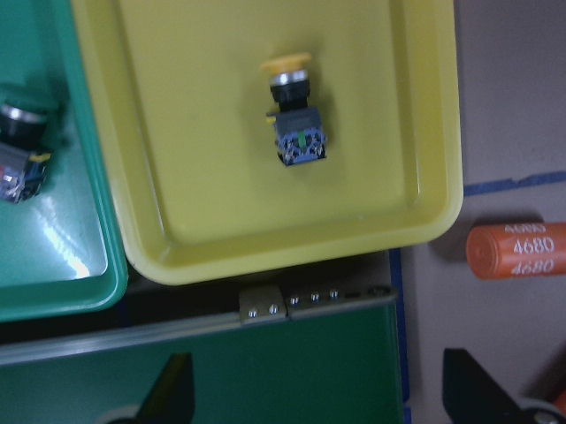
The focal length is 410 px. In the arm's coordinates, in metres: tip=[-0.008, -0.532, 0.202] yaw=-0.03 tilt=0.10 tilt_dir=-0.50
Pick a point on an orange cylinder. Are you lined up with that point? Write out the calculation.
Orange cylinder: at (508, 251)
Spot straight below the gripper: (282, 255)
Gap right in the picture ≈ 0.175 m
Gap up in the picture ≈ -0.001 m
Picture right, in the arm's axes = (cos(yaw), sin(yaw)) = (cos(-0.03), sin(-0.03)) = (1.000, -0.030)
Picture up, in the arm's axes = (-sin(yaw), cos(yaw)) = (0.030, 1.000)
Move = gap right × picture right + gap up × picture up = 0.175 × (1.000, -0.030) + (-0.001) × (0.030, 1.000) = (0.175, -0.006) m
New position = tip + move = (-0.008, -0.532) + (0.175, -0.006) = (0.167, -0.538) m
Distance to move = √(0.175² + (-0.006)²) = 0.175 m
Lined up (within 0.02 m)? 0.175 ≥ 0.02, so no
